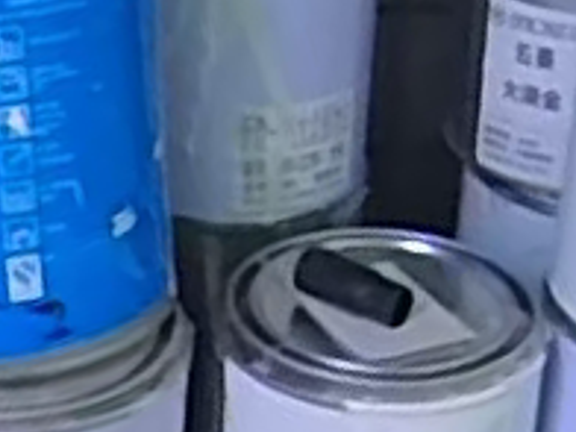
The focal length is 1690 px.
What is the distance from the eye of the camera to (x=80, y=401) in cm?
49.8

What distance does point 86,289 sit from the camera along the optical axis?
19.16 inches

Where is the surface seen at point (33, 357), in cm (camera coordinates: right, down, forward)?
(-7.4, 4.1, 50.7)

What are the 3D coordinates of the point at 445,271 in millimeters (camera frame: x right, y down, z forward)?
(53, 19, 568)

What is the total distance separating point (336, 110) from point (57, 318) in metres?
0.154

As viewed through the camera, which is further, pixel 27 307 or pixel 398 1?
pixel 398 1

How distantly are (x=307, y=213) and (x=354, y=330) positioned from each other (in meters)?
0.080

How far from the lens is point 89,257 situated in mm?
483

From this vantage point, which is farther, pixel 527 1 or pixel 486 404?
pixel 527 1

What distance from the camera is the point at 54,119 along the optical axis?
456 mm

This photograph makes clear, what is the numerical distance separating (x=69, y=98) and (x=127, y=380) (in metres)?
0.096

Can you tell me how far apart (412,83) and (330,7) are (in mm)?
183

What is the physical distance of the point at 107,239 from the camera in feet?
1.590

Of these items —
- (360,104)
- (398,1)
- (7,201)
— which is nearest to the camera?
(7,201)

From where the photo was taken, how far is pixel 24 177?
1.511 feet

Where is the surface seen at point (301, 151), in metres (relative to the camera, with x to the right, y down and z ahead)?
(0.005, -0.023, 0.592)

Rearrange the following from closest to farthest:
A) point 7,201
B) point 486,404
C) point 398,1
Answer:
1. point 7,201
2. point 486,404
3. point 398,1

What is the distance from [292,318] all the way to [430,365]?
0.056 metres

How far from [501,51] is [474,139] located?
0.133 feet

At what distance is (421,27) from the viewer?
0.730 meters

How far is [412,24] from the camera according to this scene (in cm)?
73.3

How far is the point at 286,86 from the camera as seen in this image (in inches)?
22.79
